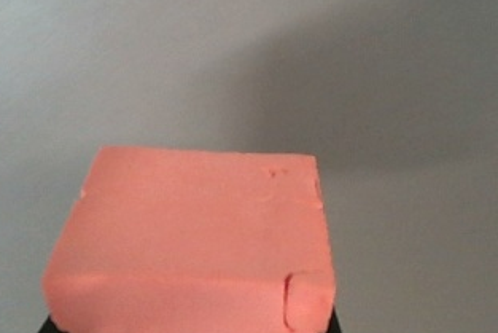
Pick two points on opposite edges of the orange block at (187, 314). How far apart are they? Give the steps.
Physical size ≈ 5.8 cm
Endpoints: (50, 308), (326, 321)
Size in pixels = √((326 - 50)² + (321 - 308)²) = 276 px
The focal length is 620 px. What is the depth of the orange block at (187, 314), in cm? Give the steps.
Distance = focal length × physical size / size in pixels = 620 × 5.8 / 276 = 13.0 cm
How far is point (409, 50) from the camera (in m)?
0.264
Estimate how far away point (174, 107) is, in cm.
26.9
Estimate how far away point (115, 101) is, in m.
0.267
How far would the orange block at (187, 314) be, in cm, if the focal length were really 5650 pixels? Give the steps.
Distance = focal length × physical size / size in pixels = 5650 × 5.8 / 276 = 118.7 cm
